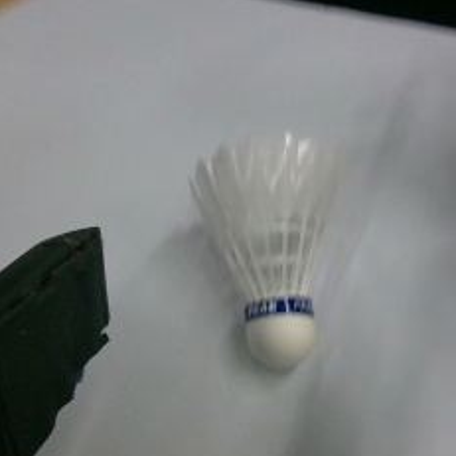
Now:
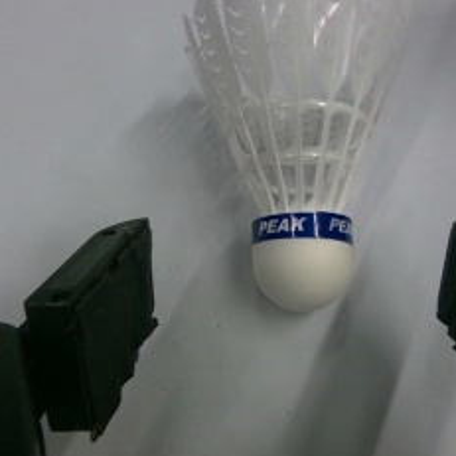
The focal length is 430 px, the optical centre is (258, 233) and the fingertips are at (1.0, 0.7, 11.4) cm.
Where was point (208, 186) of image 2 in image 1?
[212, 288]
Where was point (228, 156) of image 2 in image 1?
[224, 265]
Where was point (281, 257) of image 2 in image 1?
[264, 328]
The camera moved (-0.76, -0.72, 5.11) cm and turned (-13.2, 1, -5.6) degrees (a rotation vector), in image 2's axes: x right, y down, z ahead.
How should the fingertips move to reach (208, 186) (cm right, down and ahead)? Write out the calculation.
In image 1: (212, 288)
Lens distortion: small
With the camera's turn undone = (212, 288) rotated by (13.2, -1, 5.6) degrees = (204, 184)
Disparity in x = 204 - 208 = -4 px, too small to triangulate
Depth ≈ 13.4 cm
Right of the camera = (x - centre x) × depth / focal length = (208 - 258) × 13.4 / 430 = -1.6 cm
Down from the camera = (y - centre y) × depth / focal length = (186 - 233) × 13.4 / 430 = -1.5 cm
From the fingertips = (right, down, depth) - fingertips = (-1.6, -1.5, 13.4) - (1.0, 0.7, 11.4) = (-2.6, -2.2, 2.0) cm
If I closed now, would that point be between the fingertips? no
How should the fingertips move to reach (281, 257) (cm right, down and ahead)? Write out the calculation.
In image 1: (264, 328)
Lens distortion: small
With the camera's turn undone = (264, 328) rotated by (13.2, -1, 5.6) degrees = (252, 227)
Disparity in y = 227 - 257 = -30 px
Pixels from centre = 227 - 233 = -6 px
Depth = (focal length × move down - pixels from centre × move ahead) / disparity = (430 × (-0.72) - (-6) × 5.11) / (-30) = (-309.6 - (-30.66)) / (-30) = -278.94 / (-30) = 9.3 cm
Right of the camera = (x - centre x) × depth / focal length = (281 - 258) × 9.3 / 430 = 0.5 cm
Down from the camera = (y - centre y) × depth / focal length = (257 - 233) × 9.3 / 430 = 0.5 cm
From the fingertips = (right, down, depth) - fingertips = (0.5, 0.5, 9.3) - (1.0, 0.7, 11.4) = (-0.5, -0.2, -2.1) cm
If I closed now, would that point be between the fingertips? yes
